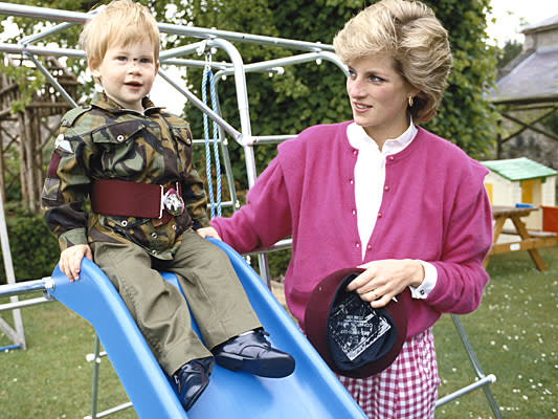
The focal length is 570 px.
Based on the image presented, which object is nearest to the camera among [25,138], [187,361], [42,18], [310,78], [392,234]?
[187,361]

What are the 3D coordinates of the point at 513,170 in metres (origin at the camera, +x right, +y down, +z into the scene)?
(2.73, -0.46, 6.57)

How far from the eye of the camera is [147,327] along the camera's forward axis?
4.02ft

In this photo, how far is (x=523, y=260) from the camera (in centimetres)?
669

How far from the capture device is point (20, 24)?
218 inches

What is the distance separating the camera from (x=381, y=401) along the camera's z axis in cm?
143

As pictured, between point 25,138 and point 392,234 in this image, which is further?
point 25,138

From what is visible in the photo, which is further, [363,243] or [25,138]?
[25,138]

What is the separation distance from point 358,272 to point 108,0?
3.66 m

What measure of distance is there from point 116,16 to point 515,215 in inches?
211

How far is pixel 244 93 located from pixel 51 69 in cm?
588

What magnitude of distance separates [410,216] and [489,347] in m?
3.00

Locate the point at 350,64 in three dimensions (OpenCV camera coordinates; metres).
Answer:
(0.17, -0.35, 1.36)

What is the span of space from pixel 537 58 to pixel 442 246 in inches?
269

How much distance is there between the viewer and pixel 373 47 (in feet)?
4.25

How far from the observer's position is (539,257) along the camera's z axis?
6076mm

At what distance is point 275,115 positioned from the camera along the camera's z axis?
6.10 meters

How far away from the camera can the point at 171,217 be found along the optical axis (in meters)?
1.50

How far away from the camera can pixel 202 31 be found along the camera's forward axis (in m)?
2.22

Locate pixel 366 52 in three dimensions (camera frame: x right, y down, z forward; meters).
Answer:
(0.20, -0.36, 1.30)

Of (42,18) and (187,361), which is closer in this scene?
(187,361)

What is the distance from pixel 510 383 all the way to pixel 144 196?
2.84 metres

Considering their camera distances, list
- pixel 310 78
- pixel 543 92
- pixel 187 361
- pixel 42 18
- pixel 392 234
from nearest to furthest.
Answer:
pixel 187 361 → pixel 392 234 → pixel 42 18 → pixel 310 78 → pixel 543 92
